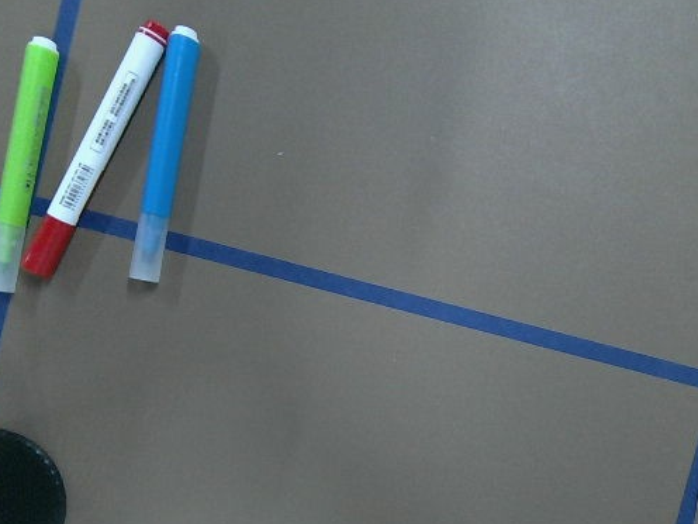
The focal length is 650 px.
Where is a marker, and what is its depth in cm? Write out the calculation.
Location: (124, 93)
Edges: (34, 274), (158, 25)
Span in the image = sqrt((158 - 34)**2 + (274 - 25)**2) = 278 px
True span ~ 14.4 cm
Depth = focal length * true span / span in the image = 650 * 14.4 / 278 = 33.7 cm
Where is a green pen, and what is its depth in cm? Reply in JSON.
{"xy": [40, 58], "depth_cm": 33.2}
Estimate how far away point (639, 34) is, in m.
0.352
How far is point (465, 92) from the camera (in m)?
0.351
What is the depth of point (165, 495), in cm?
35.2
